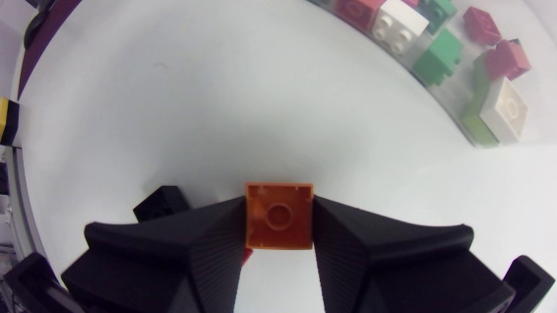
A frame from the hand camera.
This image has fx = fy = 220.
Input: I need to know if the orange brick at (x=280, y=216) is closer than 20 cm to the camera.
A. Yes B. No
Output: A.
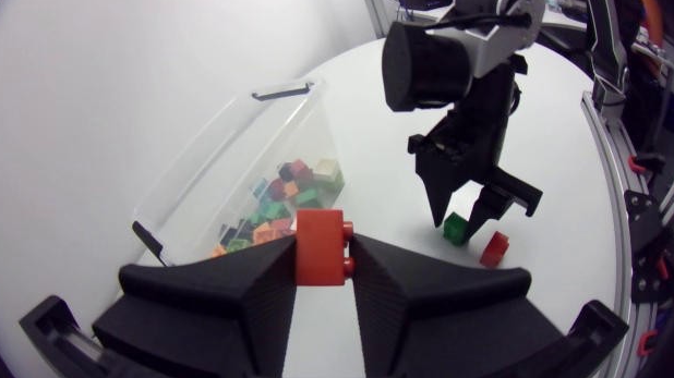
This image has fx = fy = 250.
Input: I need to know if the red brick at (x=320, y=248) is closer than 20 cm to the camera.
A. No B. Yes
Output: B.
